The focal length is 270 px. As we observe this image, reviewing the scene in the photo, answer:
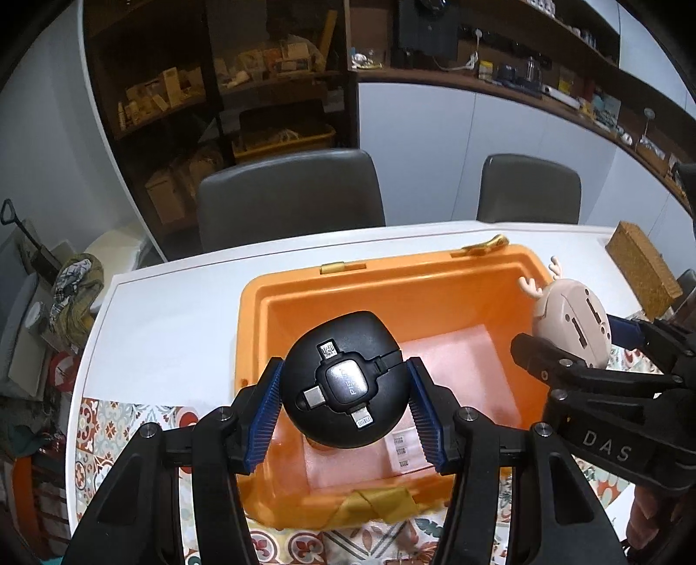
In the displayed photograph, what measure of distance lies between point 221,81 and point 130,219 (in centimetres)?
97.1

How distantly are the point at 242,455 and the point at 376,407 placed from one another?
2.10 inches

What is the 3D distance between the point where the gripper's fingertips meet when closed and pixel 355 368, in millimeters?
32

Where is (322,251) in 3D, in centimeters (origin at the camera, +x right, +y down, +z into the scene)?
(-3.7, -7.5, 45.0)

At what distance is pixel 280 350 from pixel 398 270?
0.127 metres

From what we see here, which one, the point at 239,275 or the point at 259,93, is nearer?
the point at 239,275

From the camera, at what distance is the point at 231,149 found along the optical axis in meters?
0.739

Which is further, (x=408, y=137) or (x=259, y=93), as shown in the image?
(x=259, y=93)

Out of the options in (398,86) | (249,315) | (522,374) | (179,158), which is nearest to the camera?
(249,315)

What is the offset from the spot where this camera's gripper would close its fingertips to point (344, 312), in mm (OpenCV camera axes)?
(0, -19, 119)

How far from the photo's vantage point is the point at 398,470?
23.0 cm

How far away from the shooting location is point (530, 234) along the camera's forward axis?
47.2 centimetres

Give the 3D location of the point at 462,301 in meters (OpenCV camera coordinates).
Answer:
(0.128, 0.006, 0.271)

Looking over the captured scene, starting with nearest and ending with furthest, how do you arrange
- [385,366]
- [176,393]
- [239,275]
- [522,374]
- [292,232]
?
1. [385,366]
2. [522,374]
3. [176,393]
4. [239,275]
5. [292,232]

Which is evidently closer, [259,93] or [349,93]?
[349,93]

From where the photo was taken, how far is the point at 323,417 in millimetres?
93

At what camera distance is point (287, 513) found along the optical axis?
111 millimetres

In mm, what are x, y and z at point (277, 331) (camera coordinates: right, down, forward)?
(-61, 33, 237)

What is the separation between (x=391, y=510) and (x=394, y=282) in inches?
6.99

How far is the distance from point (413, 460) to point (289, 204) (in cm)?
47.2

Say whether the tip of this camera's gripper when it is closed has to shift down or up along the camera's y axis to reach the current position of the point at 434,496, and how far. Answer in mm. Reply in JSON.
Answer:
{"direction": "down", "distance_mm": 82}

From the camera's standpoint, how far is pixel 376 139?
0.700 meters

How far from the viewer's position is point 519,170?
0.444m

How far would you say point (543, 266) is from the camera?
0.219 metres

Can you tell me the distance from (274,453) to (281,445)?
0.023 metres

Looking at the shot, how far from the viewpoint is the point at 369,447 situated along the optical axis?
0.824ft

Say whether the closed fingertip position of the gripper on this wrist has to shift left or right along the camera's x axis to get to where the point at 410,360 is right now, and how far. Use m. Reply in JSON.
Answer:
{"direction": "right", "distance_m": 0.028}
